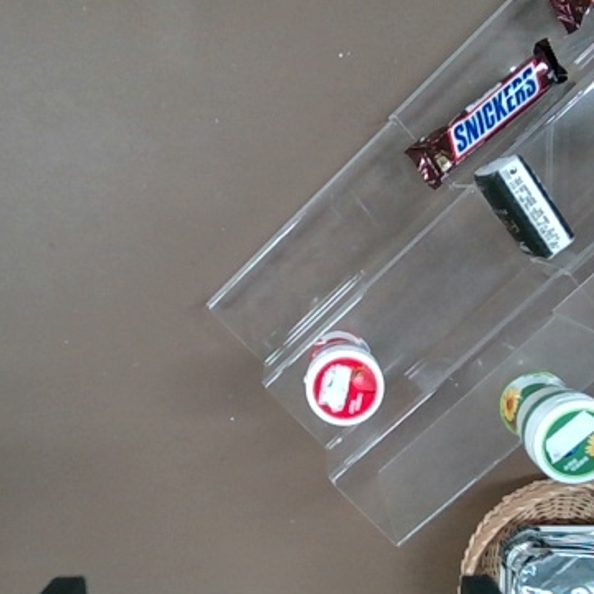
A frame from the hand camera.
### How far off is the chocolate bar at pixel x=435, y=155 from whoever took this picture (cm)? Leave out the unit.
48.5

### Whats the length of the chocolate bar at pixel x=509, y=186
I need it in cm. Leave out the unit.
7.1

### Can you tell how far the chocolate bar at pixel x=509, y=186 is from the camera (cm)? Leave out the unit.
40.1

